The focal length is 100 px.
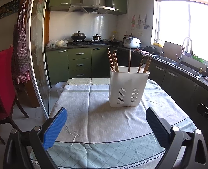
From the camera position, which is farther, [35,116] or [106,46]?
[106,46]

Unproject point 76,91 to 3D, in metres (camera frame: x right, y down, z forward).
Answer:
(-0.141, 0.038, 0.471)

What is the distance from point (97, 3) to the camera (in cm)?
147.6

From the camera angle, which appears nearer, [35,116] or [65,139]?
[65,139]

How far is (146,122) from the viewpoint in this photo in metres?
0.31

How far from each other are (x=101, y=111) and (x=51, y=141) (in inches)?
11.91

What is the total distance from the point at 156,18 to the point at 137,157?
2095 millimetres

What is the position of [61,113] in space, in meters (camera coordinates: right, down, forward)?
(-0.049, 0.032, 0.097)

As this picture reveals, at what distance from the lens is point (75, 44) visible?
1.71 metres

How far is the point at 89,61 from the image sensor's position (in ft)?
6.07

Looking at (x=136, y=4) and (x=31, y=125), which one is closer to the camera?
(x=31, y=125)

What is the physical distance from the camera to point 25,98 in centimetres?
134.1

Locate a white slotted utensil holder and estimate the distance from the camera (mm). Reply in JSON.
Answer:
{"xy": [128, 87], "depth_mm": 342}

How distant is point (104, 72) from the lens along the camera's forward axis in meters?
2.13

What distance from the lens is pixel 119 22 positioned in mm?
2110

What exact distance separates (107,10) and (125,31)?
0.66 meters

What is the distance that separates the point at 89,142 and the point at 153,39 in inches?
76.88

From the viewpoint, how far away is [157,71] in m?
0.99
